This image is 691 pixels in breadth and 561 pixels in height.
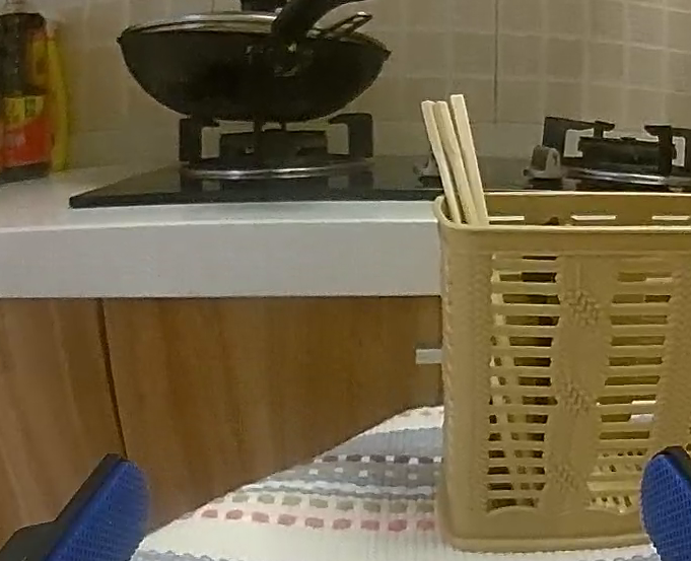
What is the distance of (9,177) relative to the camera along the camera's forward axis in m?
0.768

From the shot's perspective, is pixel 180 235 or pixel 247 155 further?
pixel 247 155

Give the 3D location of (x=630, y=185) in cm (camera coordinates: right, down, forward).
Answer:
(28.8, -9.8, 58.2)

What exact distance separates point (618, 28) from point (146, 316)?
87.6cm

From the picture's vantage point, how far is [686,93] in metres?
0.924

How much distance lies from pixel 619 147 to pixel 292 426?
0.485m

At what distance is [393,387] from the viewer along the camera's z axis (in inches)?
17.03

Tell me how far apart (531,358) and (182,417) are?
30.9cm

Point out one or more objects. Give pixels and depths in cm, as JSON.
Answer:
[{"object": "tan slatted utensil basket", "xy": [640, 365], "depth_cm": 21.6}, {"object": "black wok", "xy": [251, 71], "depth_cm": 56.6}, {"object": "kitchen counter", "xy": [114, 233], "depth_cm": 40.1}]

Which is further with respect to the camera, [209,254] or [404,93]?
[404,93]

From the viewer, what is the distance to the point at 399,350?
1.391 ft

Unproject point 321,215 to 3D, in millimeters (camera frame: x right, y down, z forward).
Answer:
(-16, -43, 416)

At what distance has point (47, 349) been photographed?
1.431ft

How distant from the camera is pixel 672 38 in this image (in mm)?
900

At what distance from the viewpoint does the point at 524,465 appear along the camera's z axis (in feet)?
0.777

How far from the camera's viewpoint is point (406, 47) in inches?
36.36

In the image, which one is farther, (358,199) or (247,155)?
(247,155)

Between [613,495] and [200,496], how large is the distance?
33.9cm
